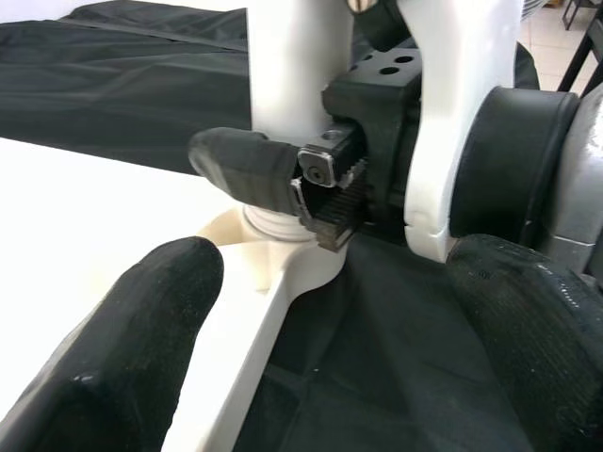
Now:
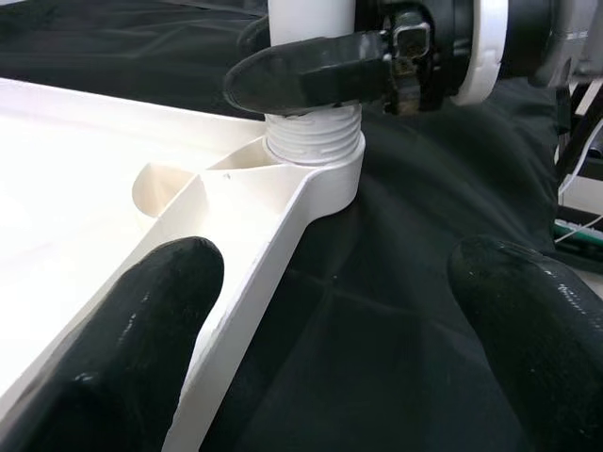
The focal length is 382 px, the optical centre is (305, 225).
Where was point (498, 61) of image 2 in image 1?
moved
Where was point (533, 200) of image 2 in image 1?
hidden
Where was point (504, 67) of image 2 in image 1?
moved
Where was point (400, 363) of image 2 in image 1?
out of view
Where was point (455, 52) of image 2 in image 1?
moved
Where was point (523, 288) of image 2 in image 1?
on the gripper
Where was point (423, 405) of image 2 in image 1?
out of view
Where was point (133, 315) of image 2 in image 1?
on the gripper
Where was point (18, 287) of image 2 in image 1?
out of view
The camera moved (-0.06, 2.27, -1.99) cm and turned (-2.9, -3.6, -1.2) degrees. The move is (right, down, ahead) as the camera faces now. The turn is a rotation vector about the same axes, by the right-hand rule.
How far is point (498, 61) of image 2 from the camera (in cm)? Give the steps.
Match in image 1: it moved, so can't triangulate
Depth by eye ~ 11.8 cm
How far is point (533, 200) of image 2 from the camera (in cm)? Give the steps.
Match in image 1: hidden, so can't triangulate
Depth by eye ~ 19.4 cm
